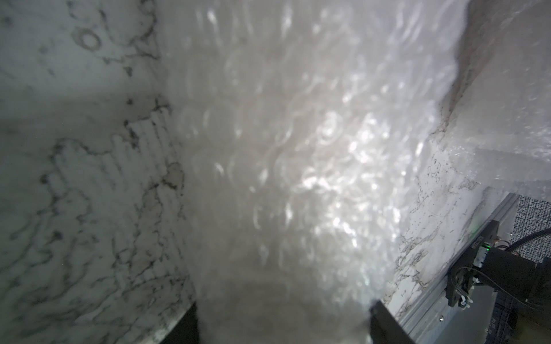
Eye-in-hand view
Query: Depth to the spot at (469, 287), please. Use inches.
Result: 12 inches
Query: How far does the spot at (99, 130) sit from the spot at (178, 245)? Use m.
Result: 0.05 metres
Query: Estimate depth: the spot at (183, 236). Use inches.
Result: 3 inches
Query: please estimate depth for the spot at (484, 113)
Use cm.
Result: 17 centimetres
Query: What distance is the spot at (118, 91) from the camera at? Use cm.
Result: 6 centimetres
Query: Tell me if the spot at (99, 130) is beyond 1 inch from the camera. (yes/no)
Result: yes
